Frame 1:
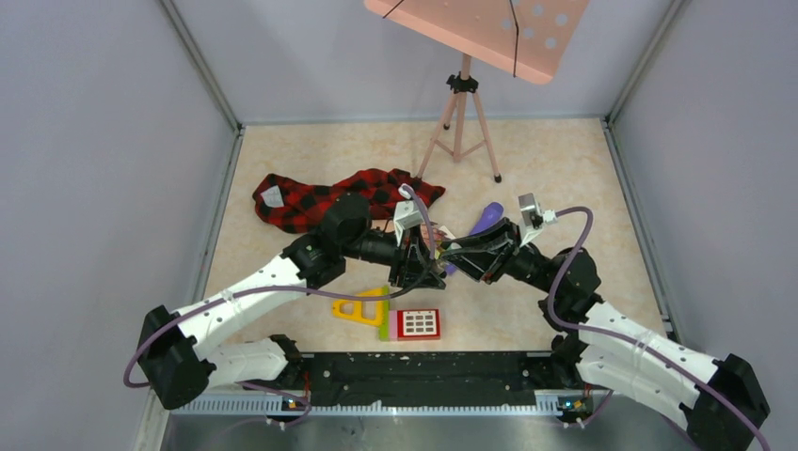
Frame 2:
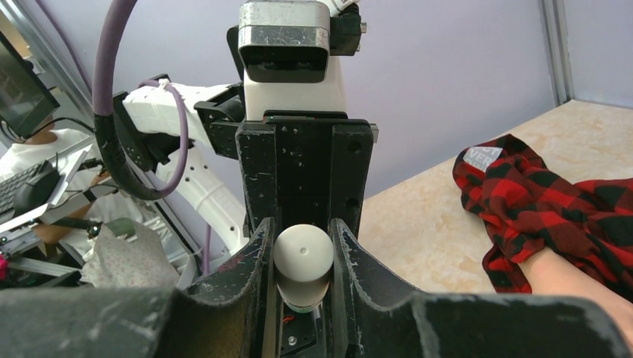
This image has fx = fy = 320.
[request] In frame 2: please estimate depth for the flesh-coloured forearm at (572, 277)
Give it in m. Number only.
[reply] 0.334
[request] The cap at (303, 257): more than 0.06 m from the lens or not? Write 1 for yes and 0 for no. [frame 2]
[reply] 1
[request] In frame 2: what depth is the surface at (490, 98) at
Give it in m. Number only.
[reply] 0.800
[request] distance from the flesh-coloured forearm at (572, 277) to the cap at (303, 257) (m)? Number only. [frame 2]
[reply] 0.355
